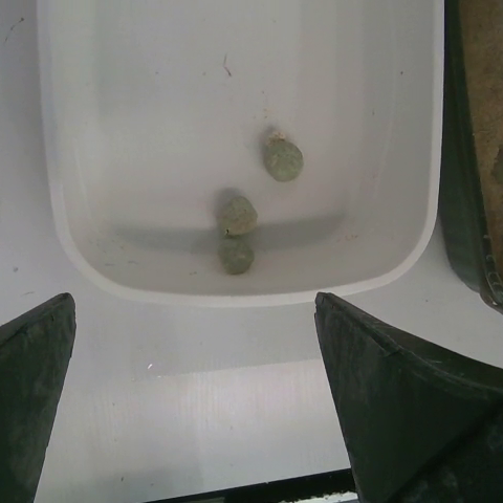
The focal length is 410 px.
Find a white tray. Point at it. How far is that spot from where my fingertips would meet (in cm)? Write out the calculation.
Where the fingertips would meet: at (194, 303), depth: about 14.9 cm
White tray: at (71, 210), depth: about 26.6 cm
Forward = object depth - fingertip depth = 26.6 - 14.9 = 11.7 cm
Right of the fingertips: about -8.2 cm
Down from the fingertips: about -4.6 cm
Distance = sqrt(forward^2 + right^2 + down^2) = sqrt(11.7^2 + (-8.2)^2 + (-4.6)^2) = 15.0 cm
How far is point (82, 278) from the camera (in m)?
0.334
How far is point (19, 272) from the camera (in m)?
0.326
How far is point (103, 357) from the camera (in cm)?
34.1
